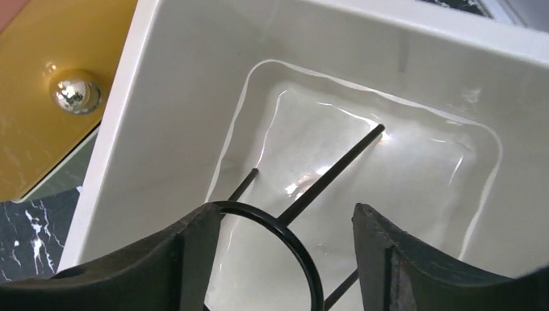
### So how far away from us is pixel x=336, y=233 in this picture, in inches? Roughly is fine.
Roughly 11 in.

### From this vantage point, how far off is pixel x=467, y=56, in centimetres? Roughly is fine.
Roughly 13 cm.

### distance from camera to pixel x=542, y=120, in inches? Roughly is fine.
Roughly 6 in.

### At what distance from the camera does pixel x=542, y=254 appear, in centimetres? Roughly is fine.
Roughly 13 cm.

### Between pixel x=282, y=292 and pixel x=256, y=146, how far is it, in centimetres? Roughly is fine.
Roughly 12 cm.

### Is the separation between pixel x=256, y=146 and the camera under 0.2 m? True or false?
False.

